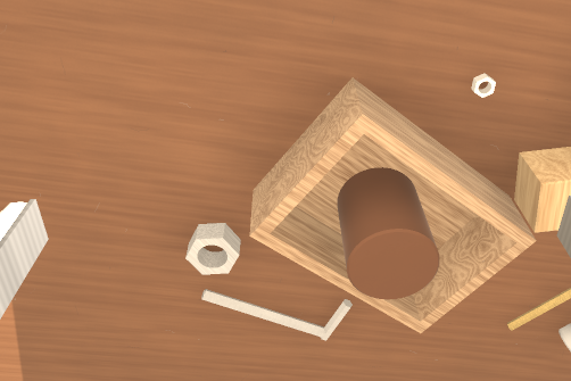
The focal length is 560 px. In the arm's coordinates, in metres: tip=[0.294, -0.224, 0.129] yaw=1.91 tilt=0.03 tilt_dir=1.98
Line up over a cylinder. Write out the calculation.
Cylinder: at (386, 234)
Spot straight below the gripper: (291, 5)
Gap right in the picture ~ 0.040 m
Gap up in the picture ~ -0.086 m
Picture right, in the arm's axes = (cos(yaw), sin(yaw)) = (cos(1.91), sin(1.91)) = (-0.333, 0.943)
Picture up, in the arm's axes = (-sin(yaw), cos(yaw)) = (-0.943, -0.333)
Move = gap right * picture right + gap up * picture up = 0.040 * (-0.333, 0.943) + (-0.086) * (-0.943, -0.333) = (0.068, 0.066) m
Target = tip + move = (0.294, -0.224) + (0.068, 0.066) = (0.362, -0.158) m
Distance to move = sqrt(0.068**2 + 0.066**2) = 0.095 m
Lined up before the move (within 0.02 m)? 0.095 >= 0.02, so no
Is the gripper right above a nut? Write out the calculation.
Nut: at (487, 89)
Spot straight below the gripper: (291, 5)
Gap right in the picture ~ 0.095 m
Gap up in the picture ~ -0.041 m
Picture right, in the arm's axes = (cos(yaw), sin(yaw)) = (cos(1.91), sin(1.91)) = (-0.333, 0.943)
Picture up, in the arm's axes = (-sin(yaw), cos(yaw)) = (-0.943, -0.333)
Move = gap right * picture right + gap up * picture up = 0.095 * (-0.333, 0.943) + (-0.041) * (-0.943, -0.333) = (0.007, 0.103) m
Target = tip + move = (0.294, -0.224) + (0.007, 0.103) = (0.301, -0.121) m
Distance to move = sqrt(0.007**2 + 0.103**2) = 0.103 m
Lined up (within 0.02 m)? 0.103 >= 0.02, so no
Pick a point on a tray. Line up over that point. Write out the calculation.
Tray: at (447, 218)
Spot straight below the gripper: (291, 5)
Gap right in the picture ~ 0.086 m
Gap up in the picture ~ -0.119 m
Picture right, in the arm's axes = (cos(yaw), sin(yaw)) = (cos(1.91), sin(1.91)) = (-0.333, 0.943)
Picture up, in the arm's axes = (-sin(yaw), cos(yaw)) = (-0.943, -0.333)
Move = gap right * picture right + gap up * picture up = 0.086 * (-0.333, 0.943) + (-0.119) * (-0.943, -0.333) = (0.084, 0.121) m
Target = tip + move = (0.294, -0.224) + (0.084, 0.121) = (0.378, -0.103) m
Distance to move = sqrt(0.084**2 + 0.121**2) = 0.147 m
Lined up before the move (within 0.02 m)? 0.147 >= 0.02, so no
